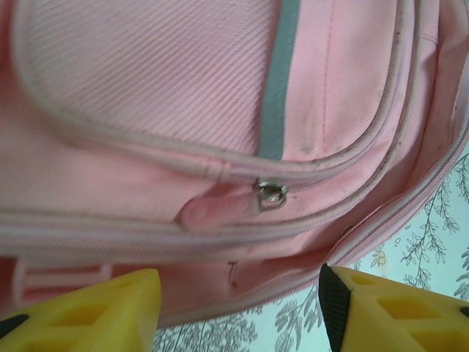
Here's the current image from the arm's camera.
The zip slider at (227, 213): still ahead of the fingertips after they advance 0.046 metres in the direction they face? no
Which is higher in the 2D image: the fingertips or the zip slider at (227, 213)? the zip slider at (227, 213)
